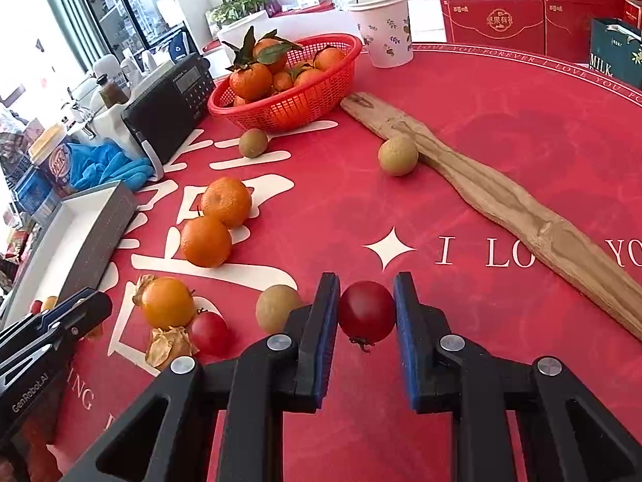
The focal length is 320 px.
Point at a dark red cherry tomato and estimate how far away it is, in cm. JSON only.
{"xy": [366, 312], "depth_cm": 10.7}
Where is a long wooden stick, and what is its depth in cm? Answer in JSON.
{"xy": [544, 229], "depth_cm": 15.1}
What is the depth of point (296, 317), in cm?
9.4
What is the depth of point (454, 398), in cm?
6.5
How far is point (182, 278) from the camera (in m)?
0.20
